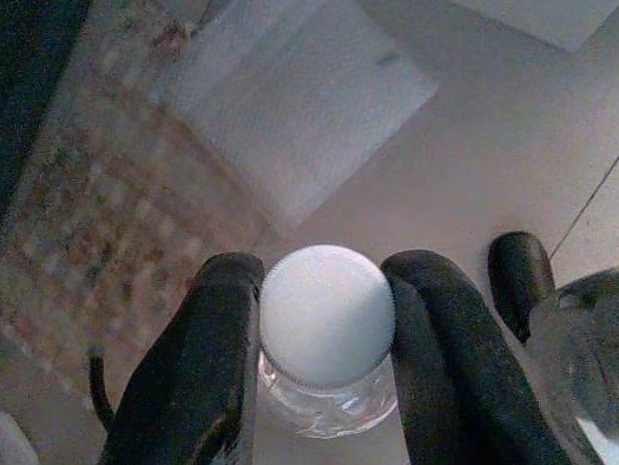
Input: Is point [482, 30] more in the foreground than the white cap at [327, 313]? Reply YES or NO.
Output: NO
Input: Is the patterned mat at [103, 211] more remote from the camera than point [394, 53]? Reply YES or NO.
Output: YES
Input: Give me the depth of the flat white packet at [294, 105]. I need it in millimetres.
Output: 659 millimetres.
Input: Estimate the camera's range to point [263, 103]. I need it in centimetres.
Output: About 67.1 centimetres.
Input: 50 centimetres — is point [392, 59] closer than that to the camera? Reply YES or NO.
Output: NO
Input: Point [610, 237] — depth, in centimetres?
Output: The depth is 57.6 centimetres.
